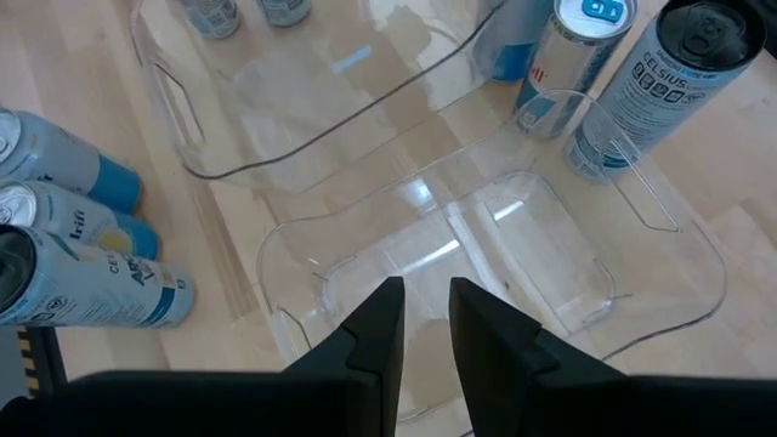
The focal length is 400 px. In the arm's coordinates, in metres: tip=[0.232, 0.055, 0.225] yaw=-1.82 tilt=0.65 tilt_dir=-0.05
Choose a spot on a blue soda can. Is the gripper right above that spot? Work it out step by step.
Blue soda can: pixel (46, 155)
Going straight down, the gripper lands at: (444, 319)
Offset right in the image ≈ -0.289 m
Offset up in the image ≈ 0.115 m
Image right, in the arm's axes = (cos(yaw), sin(yaw)) = (cos(-1.82), sin(-1.82)) = (-0.247, -0.969)
Image up, in the arm's axes = (-sin(yaw), cos(yaw)) = (0.969, -0.247)
Move = offset right · image right + offset up · image up = -0.289 · (-0.247, -0.969) + 0.115 · (0.969, -0.247) = (0.183, 0.252) m
Goal = tip + move = (0.232, 0.055) + (0.183, 0.252) = (0.415, 0.307) m
Length of the move = √(0.183² + 0.252²) = 0.311 m
Lined up (within 0.02 m)? 0.311 ≥ 0.02, so no
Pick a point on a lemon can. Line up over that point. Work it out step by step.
Lemon can: pixel (41, 206)
Going straight down, the gripper lands at: (444, 319)
Offset right in the image ≈ -0.266 m
Offset up in the image ≈ 0.069 m
Image right, in the arm's axes = (cos(yaw), sin(yaw)) = (cos(-1.82), sin(-1.82)) = (-0.247, -0.969)
Image up, in the arm's axes = (-sin(yaw), cos(yaw)) = (0.969, -0.247)
Move = offset right · image right + offset up · image up = -0.266 · (-0.247, -0.969) + 0.069 · (0.969, -0.247) = (0.133, 0.241) m
Goal = tip + move = (0.232, 0.055) + (0.133, 0.241) = (0.365, 0.296) m
Length of the move = √(0.133² + 0.241²) = 0.275 m
Already lined up (within 0.02 m)? 0.275 ≥ 0.02, so no
